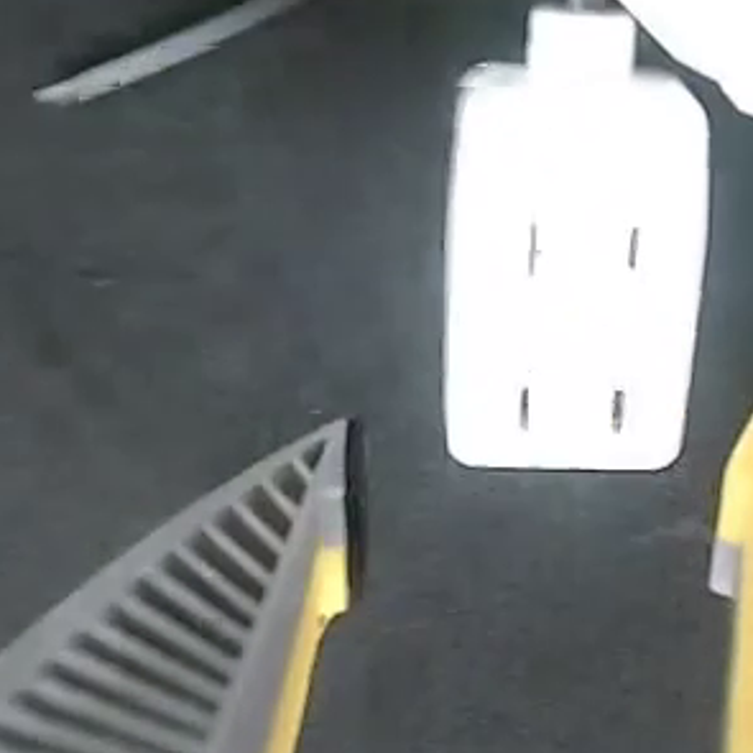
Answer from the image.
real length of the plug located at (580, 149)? 5.7cm.
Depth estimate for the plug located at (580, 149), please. 13.3cm.
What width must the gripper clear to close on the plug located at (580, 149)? 3.0cm.
